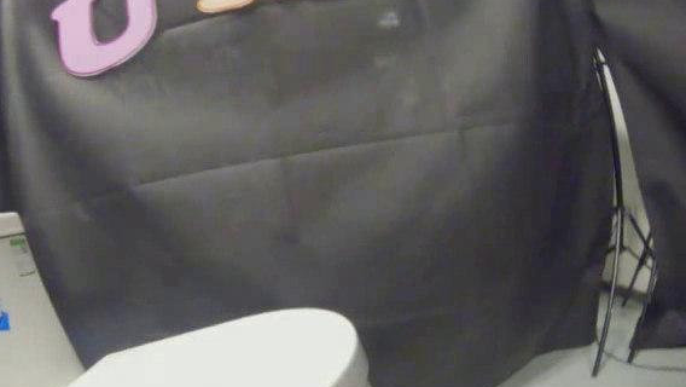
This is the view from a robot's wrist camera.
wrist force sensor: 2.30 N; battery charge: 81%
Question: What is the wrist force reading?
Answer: 2.30 N

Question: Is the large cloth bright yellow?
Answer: No, it's dark grey or black.

Question: Between the surface at (522, 78) and the thin black stand at (616, 234), what's the distance in cm? Format: JSON
Answer: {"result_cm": 50.5}

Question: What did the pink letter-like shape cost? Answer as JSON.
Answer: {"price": null, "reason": "can't tell from the photo"}

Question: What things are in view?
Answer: Dark cloth, pink letter-like shape, part of an orange shape, smooth white rounded object, white object with stickers, thin black stand, pale floor.

Question: Depth estimate for the thin black stand at (616, 234), please. [cm] Format: JSON
Answer: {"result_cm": 83.4}

